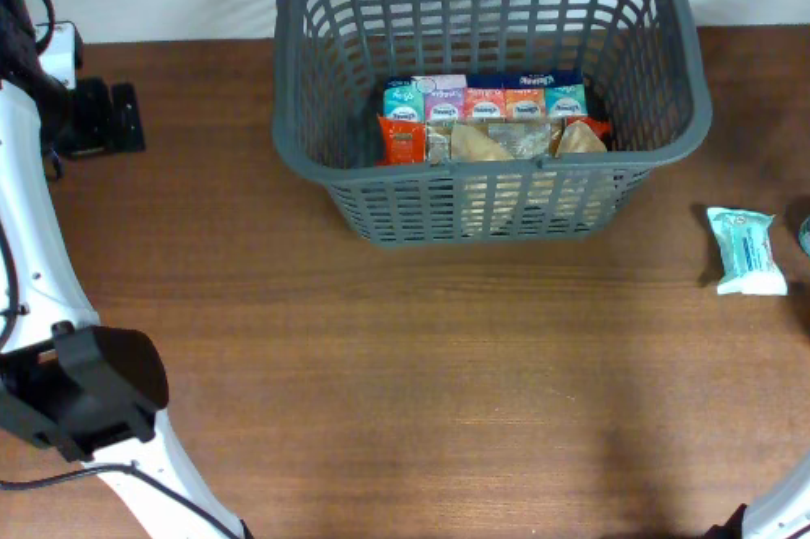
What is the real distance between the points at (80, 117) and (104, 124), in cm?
2.0
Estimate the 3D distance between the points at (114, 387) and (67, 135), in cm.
27.2
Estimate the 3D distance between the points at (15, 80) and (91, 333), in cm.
19.1
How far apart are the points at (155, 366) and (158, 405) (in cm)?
3.6
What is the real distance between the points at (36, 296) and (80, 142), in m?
0.247
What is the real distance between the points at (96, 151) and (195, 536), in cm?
35.5
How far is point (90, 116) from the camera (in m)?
0.674
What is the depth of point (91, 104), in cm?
67.5
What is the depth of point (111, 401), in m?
0.514
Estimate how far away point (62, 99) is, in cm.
62.1
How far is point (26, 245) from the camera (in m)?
0.478
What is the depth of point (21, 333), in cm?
46.9
